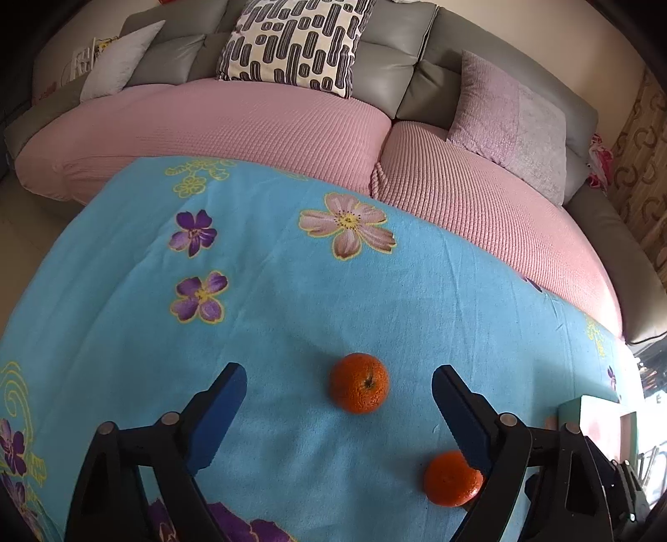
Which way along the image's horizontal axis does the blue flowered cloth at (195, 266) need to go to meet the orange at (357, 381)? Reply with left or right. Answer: right
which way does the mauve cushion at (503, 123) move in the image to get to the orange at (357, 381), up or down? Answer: down
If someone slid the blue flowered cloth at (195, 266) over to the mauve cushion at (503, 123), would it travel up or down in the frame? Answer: up
